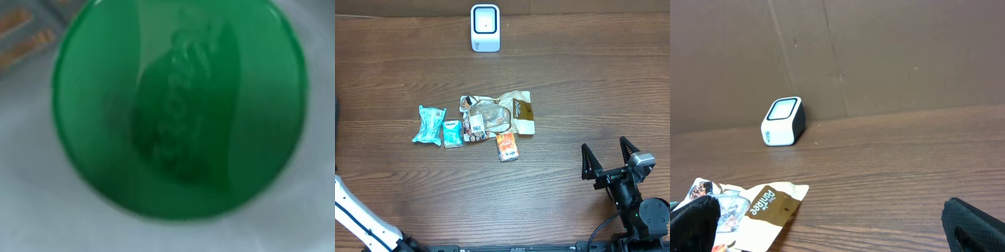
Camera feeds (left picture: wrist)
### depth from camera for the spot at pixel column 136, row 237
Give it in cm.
20.4 centimetres.

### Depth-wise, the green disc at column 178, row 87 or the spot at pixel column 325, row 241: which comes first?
The green disc at column 178, row 87.

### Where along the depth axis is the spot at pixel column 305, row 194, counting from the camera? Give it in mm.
200 millimetres.

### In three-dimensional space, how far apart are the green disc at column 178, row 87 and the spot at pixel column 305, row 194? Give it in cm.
10.4 centimetres.

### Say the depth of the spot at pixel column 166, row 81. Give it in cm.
12.3 centimetres.

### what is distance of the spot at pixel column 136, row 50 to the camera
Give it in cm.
12.4 centimetres.

